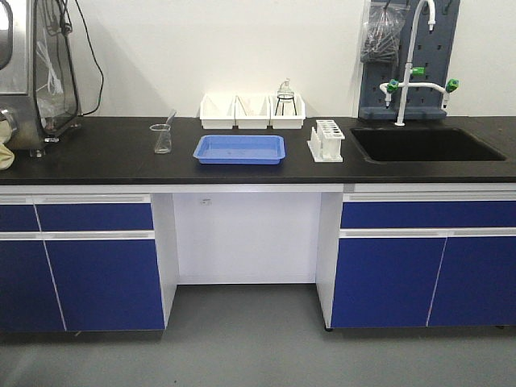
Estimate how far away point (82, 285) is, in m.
1.543
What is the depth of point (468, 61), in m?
1.857
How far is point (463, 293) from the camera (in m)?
1.554
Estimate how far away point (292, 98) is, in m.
1.908
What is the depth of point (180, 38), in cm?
185.0
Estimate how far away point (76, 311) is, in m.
1.587
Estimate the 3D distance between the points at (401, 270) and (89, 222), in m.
1.172
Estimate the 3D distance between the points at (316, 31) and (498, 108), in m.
0.971
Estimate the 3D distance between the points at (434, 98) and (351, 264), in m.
0.984
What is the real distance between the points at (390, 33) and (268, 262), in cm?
118.4
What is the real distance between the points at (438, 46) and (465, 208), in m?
0.850
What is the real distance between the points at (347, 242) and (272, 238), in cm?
47.2
